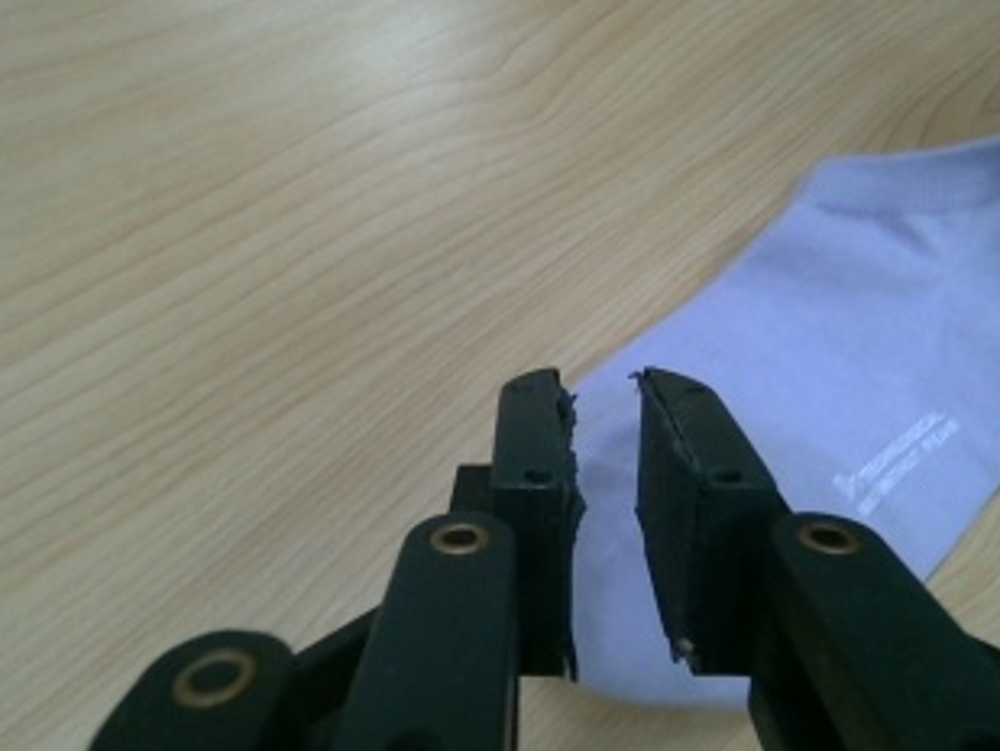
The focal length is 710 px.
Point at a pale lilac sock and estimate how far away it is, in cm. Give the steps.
Location: (911, 347)
Endpoints: (711, 279), (952, 545)
Size in the image = √((952 − 711)² + (545 − 279)²) = 359 px
Real size ≈ 8.6 cm
Depth = focal length × real size ÷ size in the image = 710 × 8.6 ÷ 359 = 17.0 cm
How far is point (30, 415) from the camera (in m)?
0.165
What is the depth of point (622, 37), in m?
0.246
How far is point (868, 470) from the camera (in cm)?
16.3
